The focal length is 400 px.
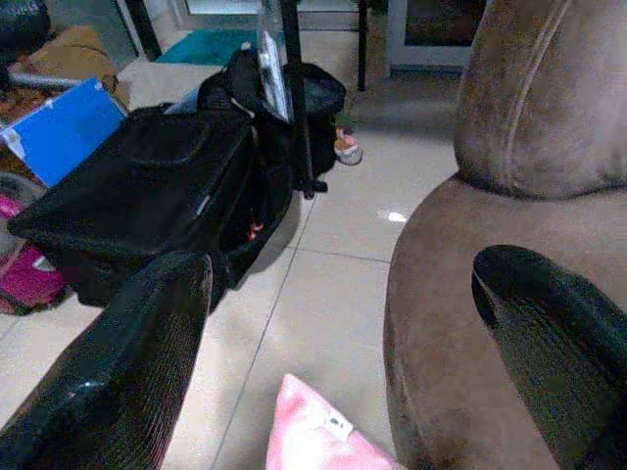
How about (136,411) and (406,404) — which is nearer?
(136,411)

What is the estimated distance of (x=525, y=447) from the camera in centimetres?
29.9

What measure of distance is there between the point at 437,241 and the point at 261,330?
49.4 cm

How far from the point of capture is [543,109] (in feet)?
1.330

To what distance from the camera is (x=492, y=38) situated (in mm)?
410

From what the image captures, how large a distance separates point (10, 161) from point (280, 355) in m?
0.748

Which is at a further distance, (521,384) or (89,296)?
(89,296)

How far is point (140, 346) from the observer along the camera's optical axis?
6.2cm

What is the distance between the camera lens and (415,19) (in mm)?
1300

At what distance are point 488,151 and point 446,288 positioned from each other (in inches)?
6.77

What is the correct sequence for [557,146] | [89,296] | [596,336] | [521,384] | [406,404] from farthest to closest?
[89,296] → [557,146] → [406,404] → [521,384] → [596,336]

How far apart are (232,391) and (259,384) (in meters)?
0.052

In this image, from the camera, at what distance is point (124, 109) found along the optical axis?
1.217 m

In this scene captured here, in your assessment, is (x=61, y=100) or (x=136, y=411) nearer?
(x=136, y=411)

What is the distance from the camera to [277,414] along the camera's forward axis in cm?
43.1

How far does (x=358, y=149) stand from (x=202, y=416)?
769 mm

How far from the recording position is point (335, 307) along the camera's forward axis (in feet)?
2.782

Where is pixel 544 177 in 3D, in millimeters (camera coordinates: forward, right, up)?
(456, 268, 62)

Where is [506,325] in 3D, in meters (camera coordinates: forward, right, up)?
(0.087, 0.043, -0.021)

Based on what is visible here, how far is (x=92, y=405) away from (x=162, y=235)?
69.7 centimetres

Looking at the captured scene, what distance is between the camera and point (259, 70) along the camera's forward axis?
3.312 feet

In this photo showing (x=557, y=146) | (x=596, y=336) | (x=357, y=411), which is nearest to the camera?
(x=596, y=336)

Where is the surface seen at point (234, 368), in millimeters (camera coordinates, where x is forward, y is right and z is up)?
(783, -157, -273)
